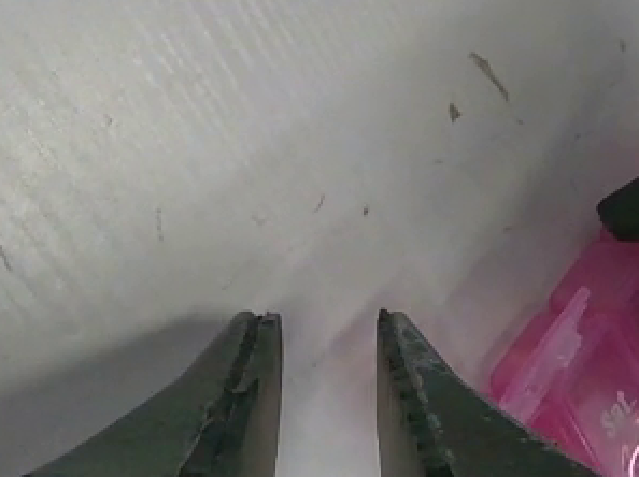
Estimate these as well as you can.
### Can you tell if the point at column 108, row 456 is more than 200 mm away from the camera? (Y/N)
N.

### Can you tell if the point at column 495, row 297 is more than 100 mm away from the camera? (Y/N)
Y.

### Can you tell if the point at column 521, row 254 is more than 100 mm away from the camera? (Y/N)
Y.

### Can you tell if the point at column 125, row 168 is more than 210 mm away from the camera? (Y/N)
N.

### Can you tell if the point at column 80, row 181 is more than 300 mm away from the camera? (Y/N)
N.

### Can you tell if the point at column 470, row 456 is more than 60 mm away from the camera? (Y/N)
Y.

